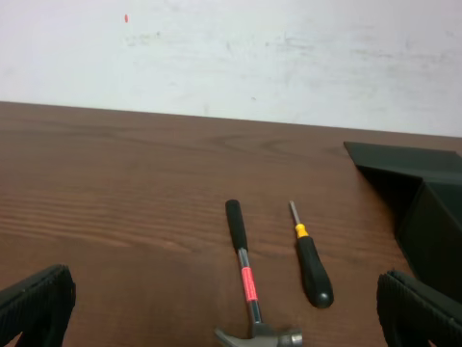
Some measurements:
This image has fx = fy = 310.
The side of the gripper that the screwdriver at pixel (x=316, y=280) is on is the right.
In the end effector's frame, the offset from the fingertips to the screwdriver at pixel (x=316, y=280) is 8.0 cm right, 13.7 cm down and 13.8 cm forward.
